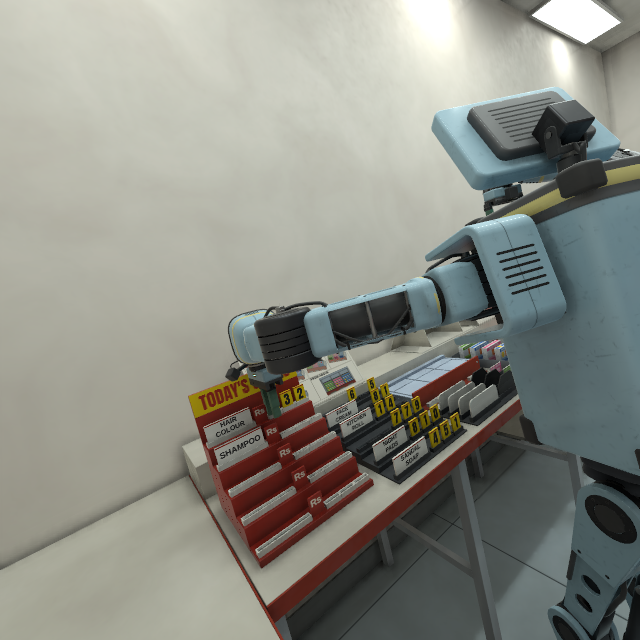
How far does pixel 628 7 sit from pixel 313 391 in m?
4.363

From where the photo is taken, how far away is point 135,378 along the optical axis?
101.7 cm

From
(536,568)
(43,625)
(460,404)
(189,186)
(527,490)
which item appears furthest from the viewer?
(527,490)

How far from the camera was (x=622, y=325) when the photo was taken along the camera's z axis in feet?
1.446

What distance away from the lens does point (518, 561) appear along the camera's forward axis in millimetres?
1362

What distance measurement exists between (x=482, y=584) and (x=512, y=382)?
0.648 metres

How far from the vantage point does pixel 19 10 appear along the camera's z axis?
89.9 centimetres

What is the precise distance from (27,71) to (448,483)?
2403mm

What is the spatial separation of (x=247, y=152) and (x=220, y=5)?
1.776ft

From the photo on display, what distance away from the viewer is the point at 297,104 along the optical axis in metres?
1.381

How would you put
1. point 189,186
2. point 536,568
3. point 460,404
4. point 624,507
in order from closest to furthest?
point 624,507 → point 460,404 → point 189,186 → point 536,568

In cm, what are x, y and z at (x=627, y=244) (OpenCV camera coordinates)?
(41.7, -10.2, 43.9)

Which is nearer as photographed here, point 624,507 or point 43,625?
point 624,507

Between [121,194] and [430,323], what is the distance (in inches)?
40.35

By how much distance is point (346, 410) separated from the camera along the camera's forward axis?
103.8 cm

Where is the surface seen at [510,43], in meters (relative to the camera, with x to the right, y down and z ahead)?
(1.422, -2.065, 2.418)

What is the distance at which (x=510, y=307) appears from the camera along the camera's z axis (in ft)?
1.481

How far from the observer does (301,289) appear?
1.356m

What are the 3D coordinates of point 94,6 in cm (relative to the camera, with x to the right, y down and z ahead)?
(-69.3, -96.4, 99.5)

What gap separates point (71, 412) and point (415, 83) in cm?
219.8

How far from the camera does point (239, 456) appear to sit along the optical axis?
78.1 cm

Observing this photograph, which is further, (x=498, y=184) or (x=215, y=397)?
(x=215, y=397)

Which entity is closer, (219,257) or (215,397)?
(215,397)
